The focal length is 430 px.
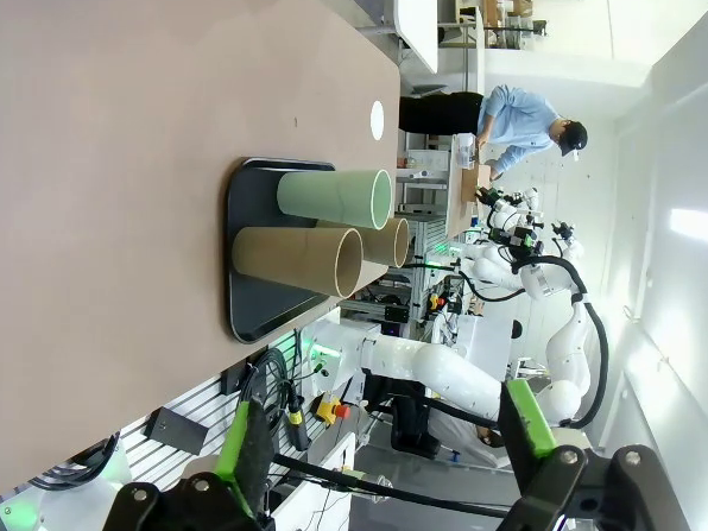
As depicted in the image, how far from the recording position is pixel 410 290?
2.703 metres

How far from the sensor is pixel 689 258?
282.8cm

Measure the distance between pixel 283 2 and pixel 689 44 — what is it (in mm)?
4090

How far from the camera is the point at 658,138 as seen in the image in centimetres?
337.7

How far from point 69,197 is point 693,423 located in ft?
12.312

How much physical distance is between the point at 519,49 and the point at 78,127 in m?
4.562

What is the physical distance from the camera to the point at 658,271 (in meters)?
3.354

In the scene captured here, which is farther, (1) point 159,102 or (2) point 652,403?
(2) point 652,403

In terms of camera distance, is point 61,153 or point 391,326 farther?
point 391,326

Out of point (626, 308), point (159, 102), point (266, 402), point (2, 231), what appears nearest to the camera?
point (2, 231)

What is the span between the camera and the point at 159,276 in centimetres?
44.2

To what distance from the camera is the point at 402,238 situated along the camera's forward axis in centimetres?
73.8

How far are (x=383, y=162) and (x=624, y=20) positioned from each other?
4.946 metres

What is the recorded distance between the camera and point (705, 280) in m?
2.566

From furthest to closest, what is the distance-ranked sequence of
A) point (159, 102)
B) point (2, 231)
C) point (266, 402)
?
point (266, 402) → point (159, 102) → point (2, 231)

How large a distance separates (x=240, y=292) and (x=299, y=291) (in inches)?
6.96

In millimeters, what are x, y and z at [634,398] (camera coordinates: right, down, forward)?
(2830, 1328, 3533)

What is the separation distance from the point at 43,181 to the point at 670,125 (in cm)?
450.5

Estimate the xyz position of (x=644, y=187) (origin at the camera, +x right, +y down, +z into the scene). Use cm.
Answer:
(302.1, -82.8, 371.2)

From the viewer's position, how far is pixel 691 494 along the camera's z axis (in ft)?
6.963

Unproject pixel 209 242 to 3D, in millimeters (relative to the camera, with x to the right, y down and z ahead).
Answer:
(-180, -29, 516)

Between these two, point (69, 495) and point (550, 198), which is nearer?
point (69, 495)

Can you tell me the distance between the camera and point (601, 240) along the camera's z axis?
4.473 metres
